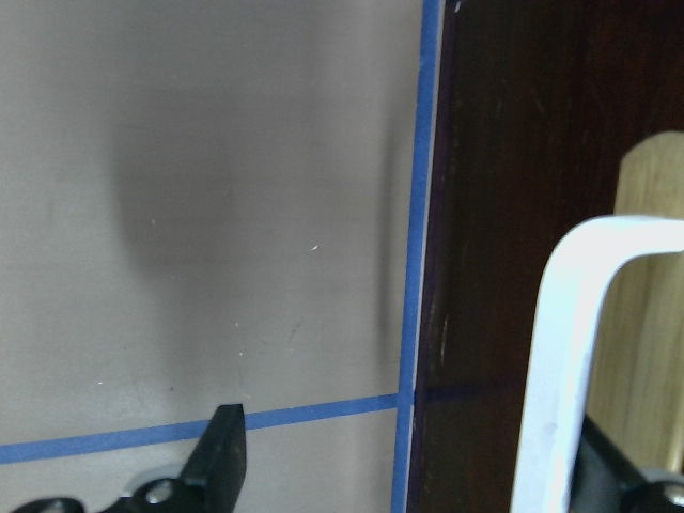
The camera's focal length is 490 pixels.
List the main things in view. Grey surface, blue tape, dark brown wood-like surface, curved white object, light wooden piece, black gripper jaws
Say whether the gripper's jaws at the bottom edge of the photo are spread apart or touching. The gripper's jaws are spread apart.
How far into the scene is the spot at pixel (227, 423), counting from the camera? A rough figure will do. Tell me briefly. It's about 13 centimeters away.
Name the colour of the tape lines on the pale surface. Blue
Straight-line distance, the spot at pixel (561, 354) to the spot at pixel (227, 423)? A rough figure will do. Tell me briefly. Roughly 9 centimeters.
